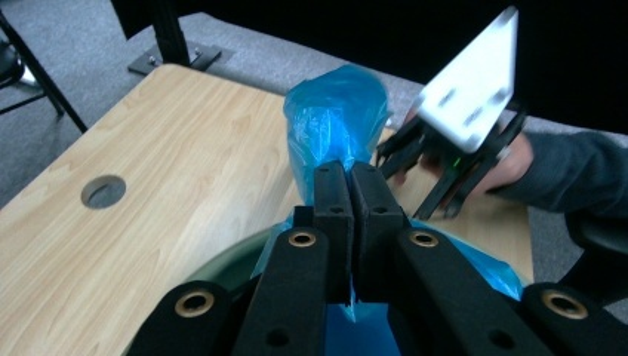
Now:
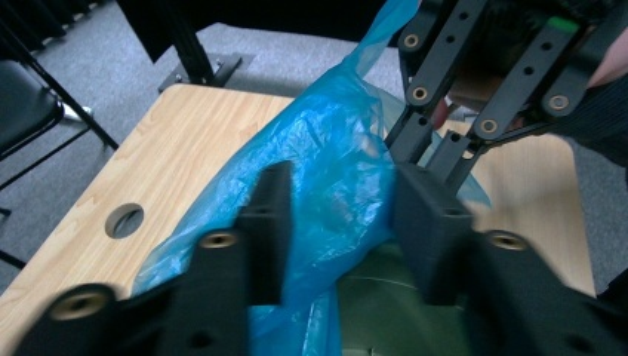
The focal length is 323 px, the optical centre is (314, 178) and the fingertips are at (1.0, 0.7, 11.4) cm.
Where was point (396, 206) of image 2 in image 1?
[446, 185]
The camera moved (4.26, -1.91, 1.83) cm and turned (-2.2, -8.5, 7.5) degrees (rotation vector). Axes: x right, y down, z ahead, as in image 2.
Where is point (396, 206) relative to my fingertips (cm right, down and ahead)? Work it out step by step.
In image 1: (446, 185)
Lens distortion: small
Without the rotation = (446, 185) rotated by (2.2, 8.5, -7.5) degrees = (505, 151)
Parallax in x = 505 - 396 = 109 px
Pixels from centre = 505 - 314 = 191 px
Depth = (focal length * move right - pixels from centre * move ahead) / parallax = (323 * 4.26 - 191 * 1.83) / 109 = (1375.98 - 349.53) / 109 = 1026.45 / 109 = 9.4 cm
Right of the camera = (x - centre x) * depth / focal length = (396 - 314) * 9.4 / 323 = 2.4 cm
Down from the camera = (y - centre y) * depth / focal length = (206 - 178) * 9.4 / 323 = 0.8 cm
From the fingertips = (right, down, depth) - fingertips = (2.4, 0.8, 9.4) - (1.0, 0.7, 11.4) = (1.4, 0.1, -2.0) cm
Between the fingers? yes
